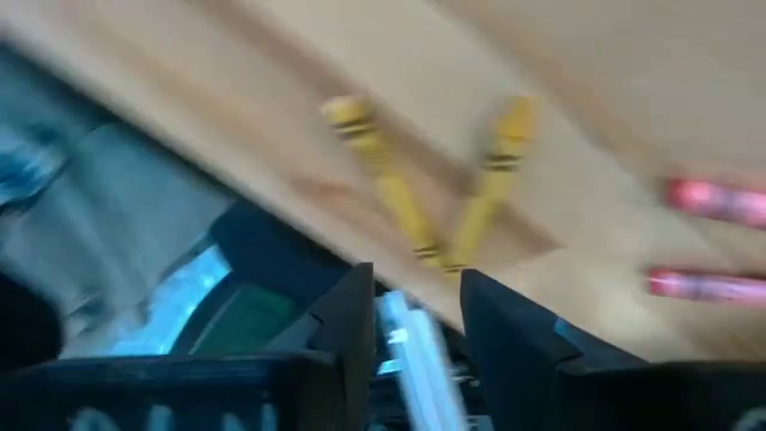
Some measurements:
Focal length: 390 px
What's the planar correction from the current tool axis to the red crayon located at 706,199 in centimetres?
7.1 to the right, then 2.5 up

How far off is the red crayon located at 706,199 from whoever took this picture in centimetres? Leave out the unit.
9.9

Could you estimate how far the red-pink crayon located at 700,286 is from the fingertips of the gripper in centimetres? Leave out the unit.
8.8

